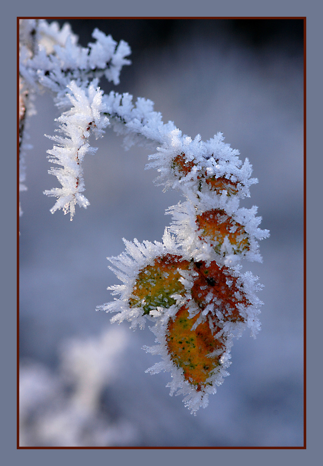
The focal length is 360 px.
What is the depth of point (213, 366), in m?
0.092
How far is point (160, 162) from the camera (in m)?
0.095
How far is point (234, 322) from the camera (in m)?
0.090
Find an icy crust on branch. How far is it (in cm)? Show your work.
Position in the image: (76, 145)
Edge pixels: (63, 211), (94, 80)
Span in the image = √((94 - 63)² + (211 - 80)²) = 135 px
Actual span ≈ 3.5 cm
Distance from the camera = focal length × actual span / span in the image = 360 × 3.5 / 135 = 9.3 cm
